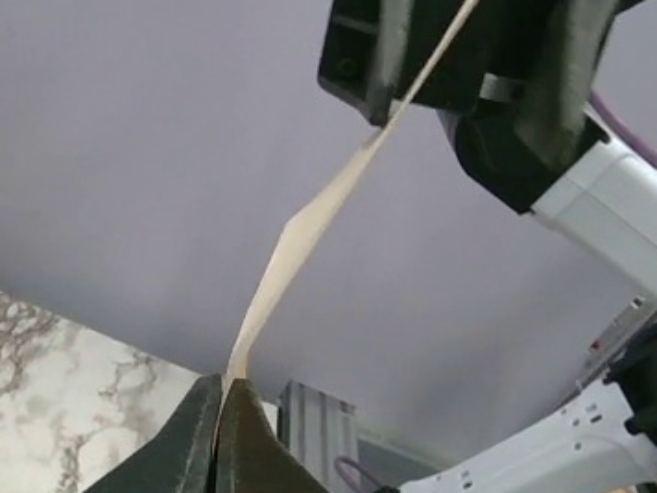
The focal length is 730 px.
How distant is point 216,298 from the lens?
0.81 metres

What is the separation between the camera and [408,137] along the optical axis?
2.351 ft

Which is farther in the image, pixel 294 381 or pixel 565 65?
pixel 294 381

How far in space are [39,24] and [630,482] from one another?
610 mm

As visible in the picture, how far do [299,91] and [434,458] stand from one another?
0.50m

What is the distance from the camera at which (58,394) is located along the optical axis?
68.1cm

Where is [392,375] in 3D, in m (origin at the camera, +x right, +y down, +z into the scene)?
(0.076, 0.157, 0.877)

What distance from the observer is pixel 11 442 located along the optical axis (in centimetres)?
60.9

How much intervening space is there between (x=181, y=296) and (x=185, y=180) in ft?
0.47

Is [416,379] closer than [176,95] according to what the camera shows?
No

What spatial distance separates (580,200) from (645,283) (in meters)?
0.07

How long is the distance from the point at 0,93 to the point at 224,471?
68.6cm

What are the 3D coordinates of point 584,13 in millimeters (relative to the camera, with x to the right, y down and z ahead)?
(76, -69, 230)

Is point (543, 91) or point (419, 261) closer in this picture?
point (543, 91)

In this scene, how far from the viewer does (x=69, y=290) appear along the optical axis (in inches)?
31.33

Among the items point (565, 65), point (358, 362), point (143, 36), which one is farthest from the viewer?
point (358, 362)

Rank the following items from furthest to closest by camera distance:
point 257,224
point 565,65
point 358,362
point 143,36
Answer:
point 358,362 > point 257,224 > point 143,36 > point 565,65

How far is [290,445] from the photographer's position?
795 mm

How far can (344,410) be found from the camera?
2.928 ft

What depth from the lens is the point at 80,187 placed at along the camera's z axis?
0.73 meters

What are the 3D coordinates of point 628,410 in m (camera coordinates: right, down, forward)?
(0.196, 0.108, 0.486)

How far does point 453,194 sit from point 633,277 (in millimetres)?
338

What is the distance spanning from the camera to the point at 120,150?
717 millimetres
